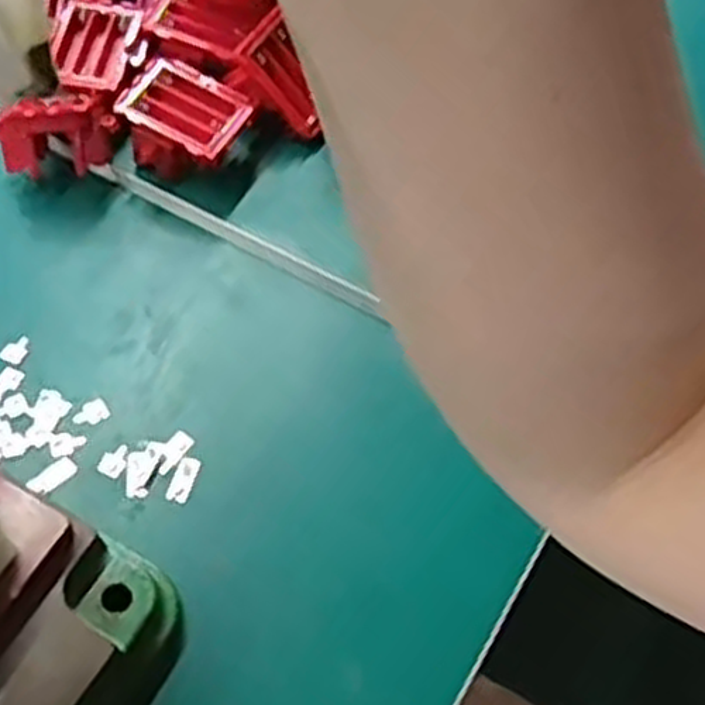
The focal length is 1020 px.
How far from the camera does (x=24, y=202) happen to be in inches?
22.75

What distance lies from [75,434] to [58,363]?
0.155 feet

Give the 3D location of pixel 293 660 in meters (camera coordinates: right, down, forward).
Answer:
(-0.025, 0.133, 0.434)

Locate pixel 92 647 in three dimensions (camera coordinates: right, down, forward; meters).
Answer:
(-0.105, 0.119, 0.405)

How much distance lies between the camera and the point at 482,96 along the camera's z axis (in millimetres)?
161

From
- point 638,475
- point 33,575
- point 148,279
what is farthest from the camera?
point 148,279

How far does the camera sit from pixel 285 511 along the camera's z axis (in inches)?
18.29

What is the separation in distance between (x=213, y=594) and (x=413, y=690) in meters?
0.10

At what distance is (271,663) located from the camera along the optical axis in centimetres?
43.4

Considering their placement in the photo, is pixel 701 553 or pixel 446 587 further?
pixel 446 587

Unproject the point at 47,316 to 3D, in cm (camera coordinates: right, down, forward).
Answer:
(-16.3, -1.9, 53.8)

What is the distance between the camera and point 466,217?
18.5 centimetres

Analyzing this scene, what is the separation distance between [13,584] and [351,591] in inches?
5.60

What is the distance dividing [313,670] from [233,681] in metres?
0.04

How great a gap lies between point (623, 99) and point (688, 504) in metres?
0.12

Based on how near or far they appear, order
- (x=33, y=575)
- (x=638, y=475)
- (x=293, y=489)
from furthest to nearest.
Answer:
(x=293, y=489), (x=33, y=575), (x=638, y=475)

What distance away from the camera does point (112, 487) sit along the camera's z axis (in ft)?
1.57

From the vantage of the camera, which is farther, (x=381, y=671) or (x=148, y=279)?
(x=148, y=279)

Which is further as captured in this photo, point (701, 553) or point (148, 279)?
point (148, 279)

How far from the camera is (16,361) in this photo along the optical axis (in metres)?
0.51

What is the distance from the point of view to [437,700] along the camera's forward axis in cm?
42.2

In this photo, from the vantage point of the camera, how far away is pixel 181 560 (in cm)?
45.8

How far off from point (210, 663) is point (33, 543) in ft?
0.31
